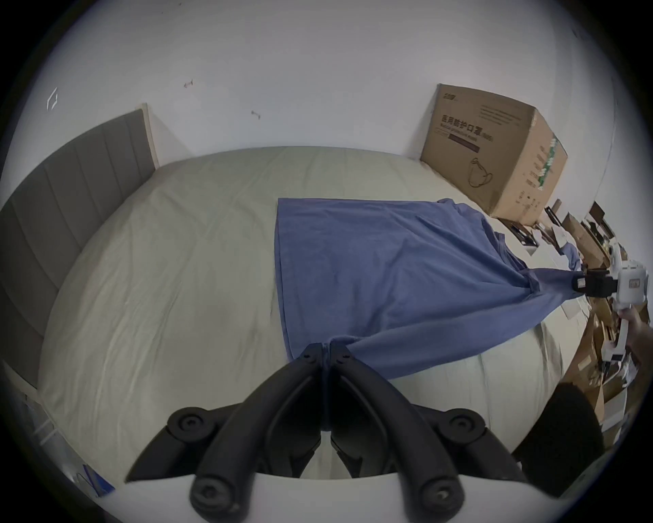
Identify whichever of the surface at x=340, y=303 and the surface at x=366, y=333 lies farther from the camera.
the surface at x=340, y=303

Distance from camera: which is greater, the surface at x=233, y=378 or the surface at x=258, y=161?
the surface at x=258, y=161

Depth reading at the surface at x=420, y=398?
about 17.2 cm

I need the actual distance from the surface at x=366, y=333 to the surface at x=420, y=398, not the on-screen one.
about 10.8 cm

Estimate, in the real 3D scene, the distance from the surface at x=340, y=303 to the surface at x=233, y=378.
about 16.7 cm

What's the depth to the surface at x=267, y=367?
about 19.7 cm

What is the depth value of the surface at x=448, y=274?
about 29.5 cm

